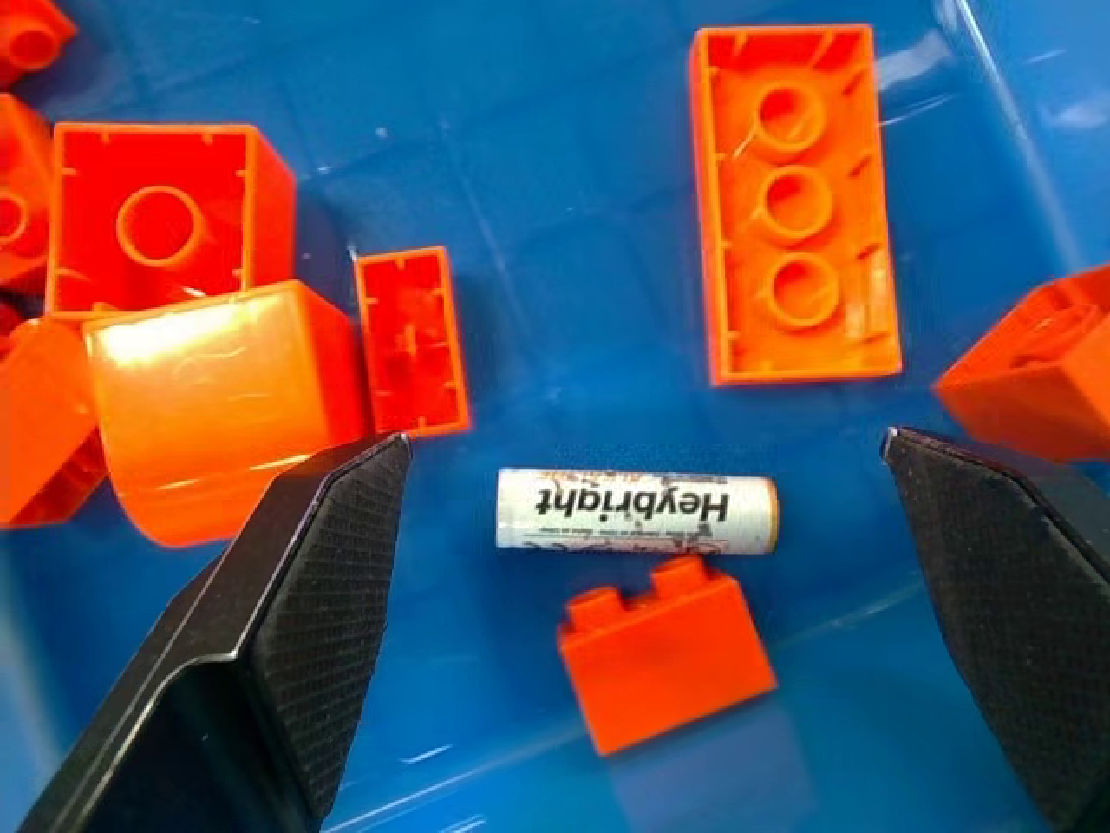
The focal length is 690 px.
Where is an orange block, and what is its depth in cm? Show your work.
Position in the image: (784, 99)
Edge pixels: (700, 209), (883, 196)
Apparent size = √((883 − 700)² + (209 − 196)²) = 183 px
True size ≈ 3.1 cm
Distance = focal length × true size ÷ apparent size = 690 × 3.1 ÷ 183 = 11.7 cm
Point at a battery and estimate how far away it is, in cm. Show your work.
Position in the image: (548, 511)
Edge pixels: (496, 507), (779, 516)
Apparent size = √((779 − 496)² + (516 − 507)²) = 283 px
True size ≈ 4.8 cm
Distance = focal length × true size ÷ apparent size = 690 × 4.8 ÷ 283 = 11.7 cm
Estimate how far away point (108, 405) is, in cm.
9.3
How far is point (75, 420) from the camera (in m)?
0.103
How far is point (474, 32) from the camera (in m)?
0.132
